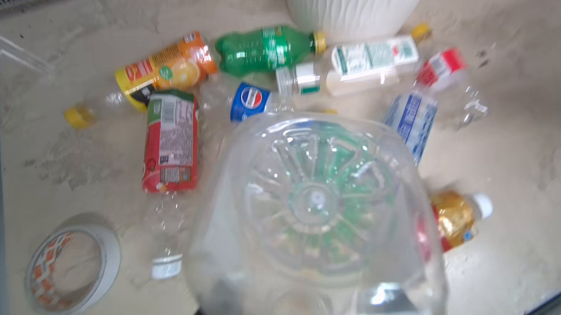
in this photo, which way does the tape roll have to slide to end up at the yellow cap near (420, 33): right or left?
right
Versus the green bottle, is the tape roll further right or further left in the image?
left
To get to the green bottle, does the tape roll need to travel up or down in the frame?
up
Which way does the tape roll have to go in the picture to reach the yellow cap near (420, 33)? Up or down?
up
